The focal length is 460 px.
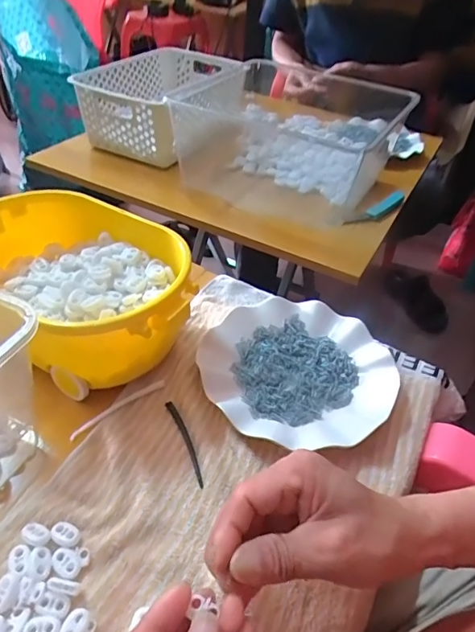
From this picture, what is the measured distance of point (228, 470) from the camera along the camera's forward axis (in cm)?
37.7

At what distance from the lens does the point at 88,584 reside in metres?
0.315

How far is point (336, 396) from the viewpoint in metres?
0.438

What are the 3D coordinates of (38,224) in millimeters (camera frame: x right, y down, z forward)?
(-217, -100, 505)

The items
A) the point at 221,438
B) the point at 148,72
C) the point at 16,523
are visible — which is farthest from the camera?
the point at 148,72

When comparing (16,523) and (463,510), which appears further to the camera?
(16,523)

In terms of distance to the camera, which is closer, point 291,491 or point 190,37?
point 291,491

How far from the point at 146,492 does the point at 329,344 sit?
23.1 cm

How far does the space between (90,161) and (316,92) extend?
0.586m

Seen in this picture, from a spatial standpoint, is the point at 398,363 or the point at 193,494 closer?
the point at 193,494

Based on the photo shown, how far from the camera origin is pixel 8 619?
294 mm

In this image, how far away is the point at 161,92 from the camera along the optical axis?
94.6cm

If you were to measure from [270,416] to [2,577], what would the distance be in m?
0.229

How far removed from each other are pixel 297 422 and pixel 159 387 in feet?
0.440

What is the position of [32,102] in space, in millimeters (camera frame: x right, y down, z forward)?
(-534, -557, 1205)

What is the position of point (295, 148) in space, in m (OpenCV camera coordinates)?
(0.099, -0.288, 0.795)

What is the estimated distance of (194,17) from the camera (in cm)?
203.5

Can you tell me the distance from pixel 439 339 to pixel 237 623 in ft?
3.981

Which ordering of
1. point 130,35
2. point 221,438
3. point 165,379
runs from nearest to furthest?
point 221,438 < point 165,379 < point 130,35

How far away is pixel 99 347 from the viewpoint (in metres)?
0.377

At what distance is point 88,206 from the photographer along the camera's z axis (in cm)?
49.0

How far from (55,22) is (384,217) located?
1.134 metres

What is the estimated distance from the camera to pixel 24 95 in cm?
119.6
